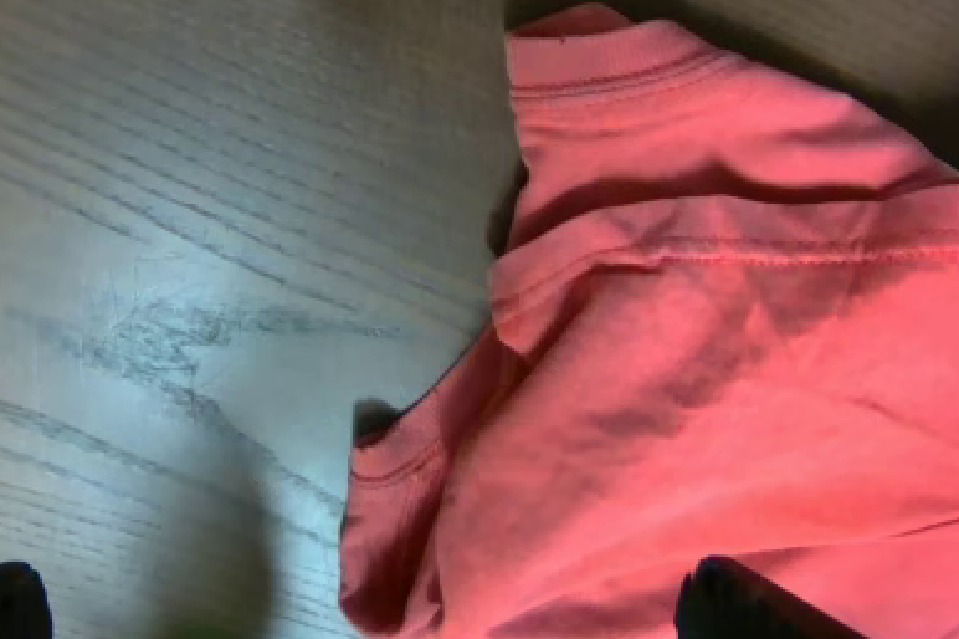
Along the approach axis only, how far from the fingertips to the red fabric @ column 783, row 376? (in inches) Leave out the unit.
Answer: 5.7
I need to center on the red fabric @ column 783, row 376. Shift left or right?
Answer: right
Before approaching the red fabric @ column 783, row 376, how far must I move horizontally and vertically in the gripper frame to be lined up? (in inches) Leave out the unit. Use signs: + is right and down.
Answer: [5.1, 2.1]
